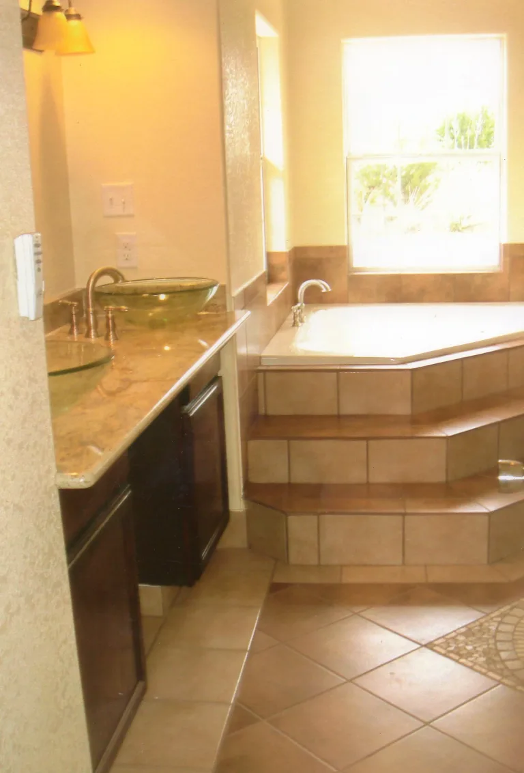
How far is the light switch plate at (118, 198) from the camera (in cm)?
286.1
